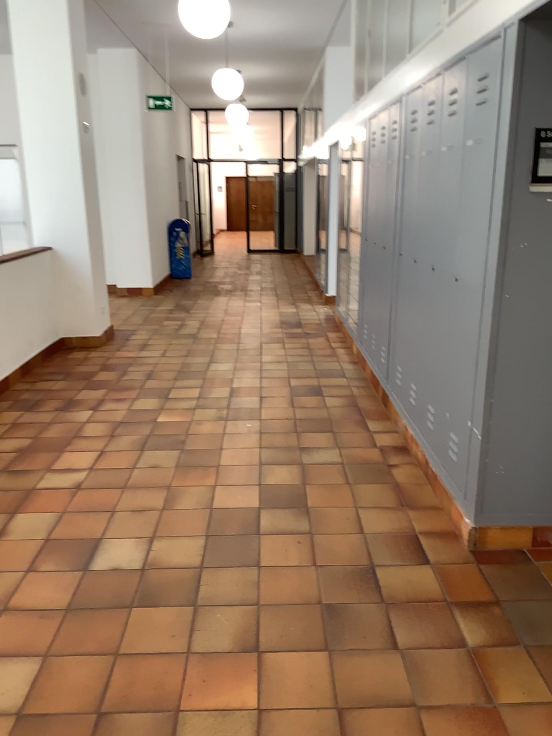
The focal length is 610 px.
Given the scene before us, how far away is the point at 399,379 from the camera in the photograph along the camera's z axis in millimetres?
4129

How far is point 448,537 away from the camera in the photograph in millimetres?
2852

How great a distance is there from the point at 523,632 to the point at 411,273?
217 cm

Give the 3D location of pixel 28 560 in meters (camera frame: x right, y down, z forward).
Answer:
(-1.08, 0.88, 2.68)

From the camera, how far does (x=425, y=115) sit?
3.39 meters

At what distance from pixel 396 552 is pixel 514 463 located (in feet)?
2.14

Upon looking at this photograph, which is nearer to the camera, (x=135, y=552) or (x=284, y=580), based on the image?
(x=284, y=580)

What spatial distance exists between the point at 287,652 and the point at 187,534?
0.89 meters

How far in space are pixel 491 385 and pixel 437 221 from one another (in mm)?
1033

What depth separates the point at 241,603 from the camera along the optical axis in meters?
2.41

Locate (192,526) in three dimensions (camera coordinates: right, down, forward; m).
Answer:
(-0.40, 0.80, 2.96)

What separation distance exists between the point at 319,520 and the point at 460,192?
5.58 feet

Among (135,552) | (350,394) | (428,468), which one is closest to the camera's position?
(135,552)

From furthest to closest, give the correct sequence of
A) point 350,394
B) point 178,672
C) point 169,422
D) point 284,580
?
point 350,394 → point 169,422 → point 284,580 → point 178,672

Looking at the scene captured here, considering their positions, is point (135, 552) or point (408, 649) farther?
point (135, 552)

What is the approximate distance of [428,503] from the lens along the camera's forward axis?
10.4 feet

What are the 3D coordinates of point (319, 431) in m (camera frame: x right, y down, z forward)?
(0.30, 0.48, 4.12)

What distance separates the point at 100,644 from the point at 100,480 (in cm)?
133

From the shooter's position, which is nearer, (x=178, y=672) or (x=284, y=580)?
(x=178, y=672)

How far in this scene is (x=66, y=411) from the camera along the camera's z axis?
4.49m

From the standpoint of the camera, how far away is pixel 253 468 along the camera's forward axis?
358 centimetres

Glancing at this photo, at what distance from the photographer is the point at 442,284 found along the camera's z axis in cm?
312

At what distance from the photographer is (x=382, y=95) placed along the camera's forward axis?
4.58 m
